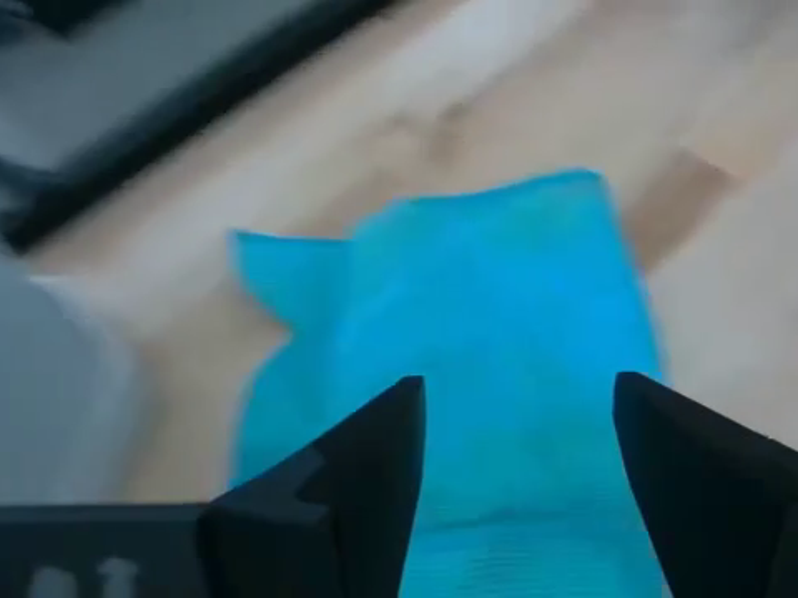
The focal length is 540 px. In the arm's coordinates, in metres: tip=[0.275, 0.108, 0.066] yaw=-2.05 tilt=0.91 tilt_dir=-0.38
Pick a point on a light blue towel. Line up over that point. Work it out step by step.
Light blue towel: pixel (474, 293)
Where the gripper would land: (527, 463)
Gap right in the picture ≈ -0.014 m
Gap up in the picture ≈ 0.060 m
Picture right, in the arm's axes = (cos(yaw), sin(yaw)) = (cos(-2.05), sin(-2.05)) = (-0.461, -0.887)
Picture up, in the arm's axes = (-sin(yaw), cos(yaw)) = (0.887, -0.461)
Move = gap right · picture right + gap up · picture up = -0.014 · (-0.461, -0.887) + 0.060 · (0.887, -0.461) = (0.060, -0.015) m
Goal = tip + move = (0.275, 0.108) + (0.060, -0.015) = (0.335, 0.093) m
Distance to move = √(0.060² + (-0.015)²) = 0.062 m
Lined up before moving (within 0.02 m)? 0.062 ≥ 0.02, so no
